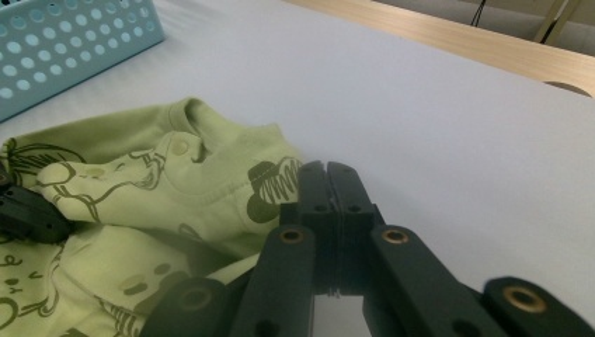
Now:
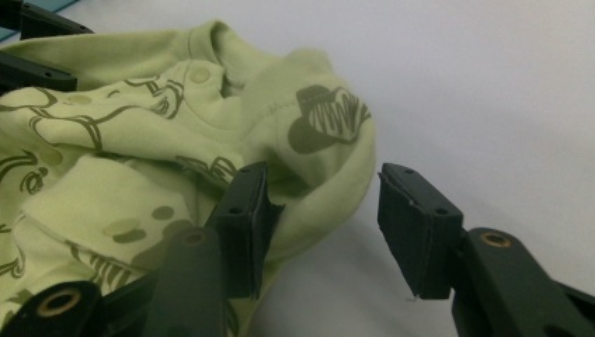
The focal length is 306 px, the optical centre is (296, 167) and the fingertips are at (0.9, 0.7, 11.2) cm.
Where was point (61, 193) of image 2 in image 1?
[91, 258]
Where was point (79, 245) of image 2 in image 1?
[102, 298]
